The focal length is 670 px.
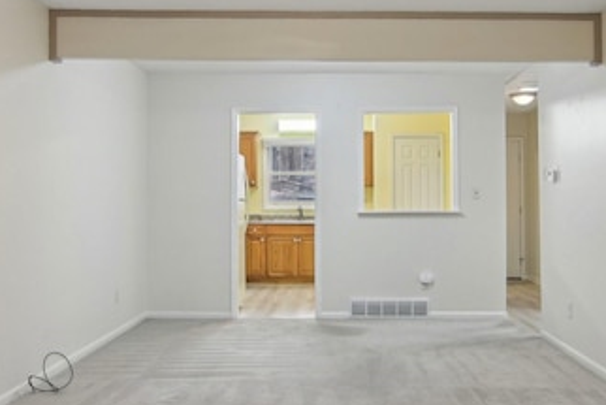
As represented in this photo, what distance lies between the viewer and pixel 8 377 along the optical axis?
3.90 metres

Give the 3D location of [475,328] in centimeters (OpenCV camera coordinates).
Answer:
(151, 109, 585)

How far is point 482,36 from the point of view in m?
4.29

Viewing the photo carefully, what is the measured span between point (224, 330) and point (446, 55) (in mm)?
3048

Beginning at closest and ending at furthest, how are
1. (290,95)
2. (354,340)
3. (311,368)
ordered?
(311,368)
(354,340)
(290,95)

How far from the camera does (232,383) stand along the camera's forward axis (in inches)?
166

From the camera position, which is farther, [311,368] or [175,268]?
[175,268]

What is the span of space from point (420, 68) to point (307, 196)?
3.18 m

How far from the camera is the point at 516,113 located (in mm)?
8861

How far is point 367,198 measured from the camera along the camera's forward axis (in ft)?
26.9

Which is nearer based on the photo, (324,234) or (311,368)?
(311,368)

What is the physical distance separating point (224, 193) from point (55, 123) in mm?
2276

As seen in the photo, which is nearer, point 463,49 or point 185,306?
point 463,49

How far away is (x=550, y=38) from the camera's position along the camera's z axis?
4.29 meters

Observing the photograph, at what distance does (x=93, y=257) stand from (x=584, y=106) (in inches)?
149

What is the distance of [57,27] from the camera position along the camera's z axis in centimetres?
431

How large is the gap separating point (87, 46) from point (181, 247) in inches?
105

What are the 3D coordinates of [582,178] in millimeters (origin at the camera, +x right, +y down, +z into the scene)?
(1957, -172, 4572)

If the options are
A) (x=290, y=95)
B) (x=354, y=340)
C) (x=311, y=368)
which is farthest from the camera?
(x=290, y=95)

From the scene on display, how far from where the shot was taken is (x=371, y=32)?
4316 millimetres

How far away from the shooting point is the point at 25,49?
4004 mm

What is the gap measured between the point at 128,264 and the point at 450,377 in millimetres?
3097

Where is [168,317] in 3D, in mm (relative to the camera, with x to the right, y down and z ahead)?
(-1270, 1081, 6519)
